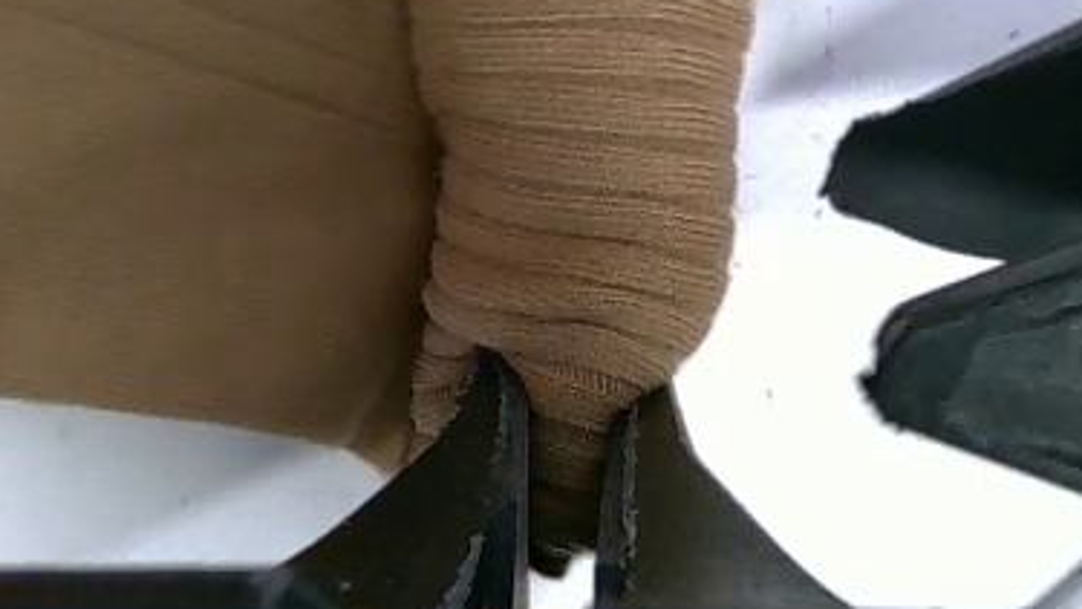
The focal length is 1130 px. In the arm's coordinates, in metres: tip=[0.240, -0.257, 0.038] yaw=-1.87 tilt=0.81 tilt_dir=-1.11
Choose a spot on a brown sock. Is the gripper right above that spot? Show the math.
Brown sock: at (99, 119)
Going straight down, the gripper lands at: (482, 305)
Gap right in the picture: about -0.049 m
Gap up in the picture: about 0.037 m
Picture right, in the arm's axes = (cos(yaw), sin(yaw)) = (cos(-1.87), sin(-1.87)) = (-0.295, -0.956)
Picture up, in the arm's axes = (-sin(yaw), cos(yaw)) = (0.956, -0.295)
Move = gap right * picture right + gap up * picture up = -0.049 * (-0.295, -0.956) + 0.037 * (0.956, -0.295) = (0.050, 0.036) m
New position = tip + move = (0.240, -0.257) + (0.050, 0.036) = (0.290, -0.221) m
Length of the move = sqrt(0.050^2 + 0.036^2) = 0.062 m
Lined up (within 0.02 m)? 0.062 >= 0.02, so no
